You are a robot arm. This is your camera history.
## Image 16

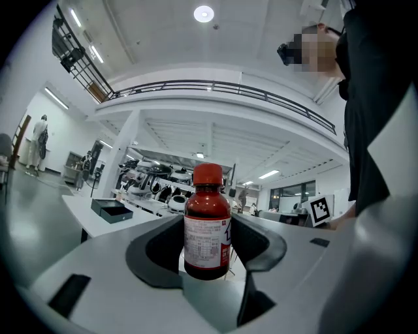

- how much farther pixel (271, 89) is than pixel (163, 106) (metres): 0.53
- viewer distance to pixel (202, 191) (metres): 0.10
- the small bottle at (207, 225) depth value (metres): 0.09
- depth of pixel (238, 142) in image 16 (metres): 2.53
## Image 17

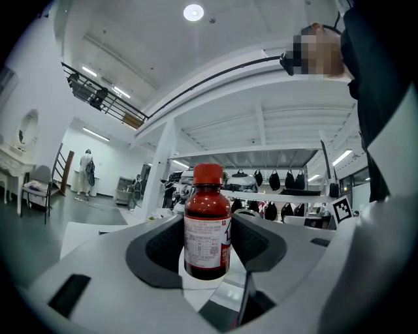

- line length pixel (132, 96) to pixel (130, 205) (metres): 6.49
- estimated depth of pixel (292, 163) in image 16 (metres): 2.74
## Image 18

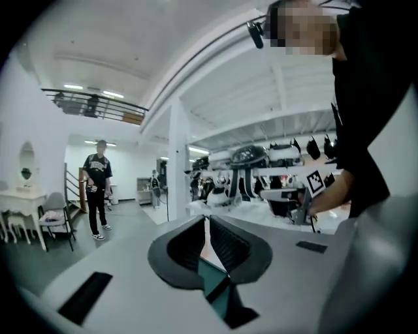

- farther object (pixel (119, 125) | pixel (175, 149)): pixel (119, 125)
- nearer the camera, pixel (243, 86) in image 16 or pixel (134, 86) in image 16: pixel (243, 86) in image 16
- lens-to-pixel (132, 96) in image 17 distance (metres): 4.61
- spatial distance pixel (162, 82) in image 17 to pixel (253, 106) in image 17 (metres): 5.15
